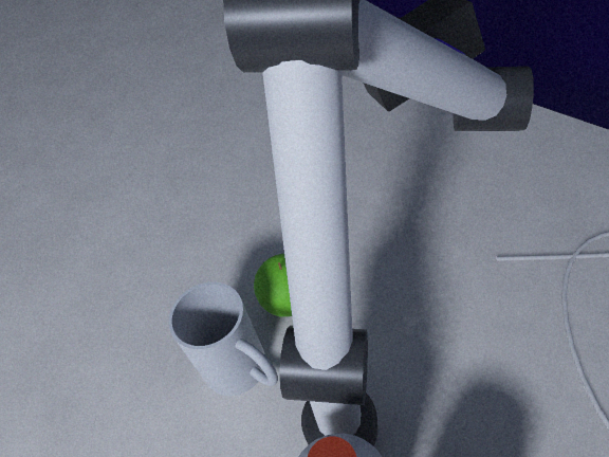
Looking through the camera, the mug at (211, 323) is about 55.2 centimetres away.
The spot at (369, 415) lies at roughly 48.2 centimetres from the camera.
From the camera's viewpoint, the farther of the spot at (24, 94) and the spot at (237, 35) is the spot at (24, 94).
Of the spot at (272, 140) and the spot at (245, 325), the more remote from the camera is the spot at (245, 325).
The estimated depth of the spot at (571, 144) from the camera is 70.1 centimetres.
In the real scene, the spot at (24, 94) and the mug at (211, 323) are separated by 64.7 centimetres, point to point.
